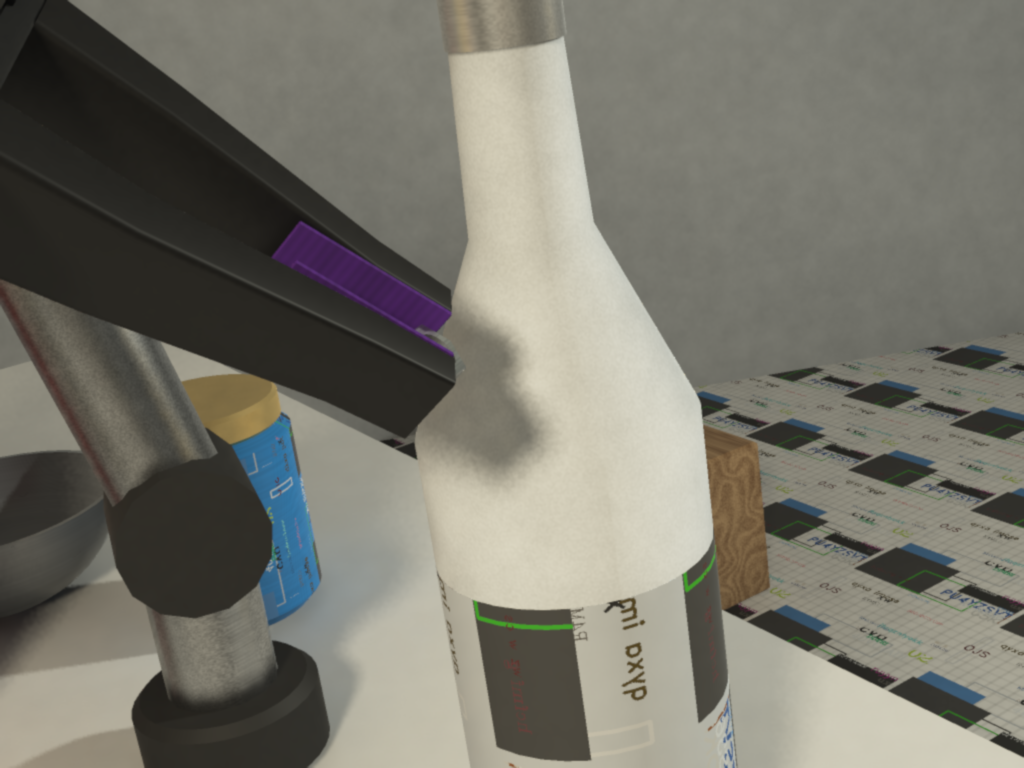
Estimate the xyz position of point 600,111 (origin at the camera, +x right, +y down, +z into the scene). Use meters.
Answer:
(0.197, -0.605, 3.078)

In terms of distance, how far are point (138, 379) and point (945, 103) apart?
9.700 feet

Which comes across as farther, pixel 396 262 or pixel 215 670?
pixel 215 670

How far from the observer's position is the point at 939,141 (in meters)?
3.19

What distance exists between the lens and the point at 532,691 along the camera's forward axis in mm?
353

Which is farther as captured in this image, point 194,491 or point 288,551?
point 288,551

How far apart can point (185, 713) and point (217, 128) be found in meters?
0.34

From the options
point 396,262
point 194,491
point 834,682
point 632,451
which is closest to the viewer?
point 396,262

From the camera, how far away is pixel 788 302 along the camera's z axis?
326.5cm

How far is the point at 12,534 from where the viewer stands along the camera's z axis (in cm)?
80.7

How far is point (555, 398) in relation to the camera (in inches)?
13.08

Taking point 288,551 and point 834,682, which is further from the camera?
point 288,551

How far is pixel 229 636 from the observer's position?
0.54 meters

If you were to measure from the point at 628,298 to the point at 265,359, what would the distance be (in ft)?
0.40

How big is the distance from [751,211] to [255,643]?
276.4cm

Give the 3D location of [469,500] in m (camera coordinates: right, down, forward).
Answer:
(-0.010, 0.029, 0.342)

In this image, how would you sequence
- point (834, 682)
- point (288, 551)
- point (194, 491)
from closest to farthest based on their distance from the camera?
point (194, 491), point (834, 682), point (288, 551)

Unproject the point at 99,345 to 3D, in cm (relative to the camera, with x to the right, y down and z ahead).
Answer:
(-14.6, -1.4, 49.2)

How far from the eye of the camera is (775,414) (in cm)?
306.5

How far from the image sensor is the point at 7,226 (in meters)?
0.22

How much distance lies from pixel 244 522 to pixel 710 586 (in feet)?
0.71

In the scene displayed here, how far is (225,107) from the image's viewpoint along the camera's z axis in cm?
298.4

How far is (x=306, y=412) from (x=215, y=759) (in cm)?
47.1
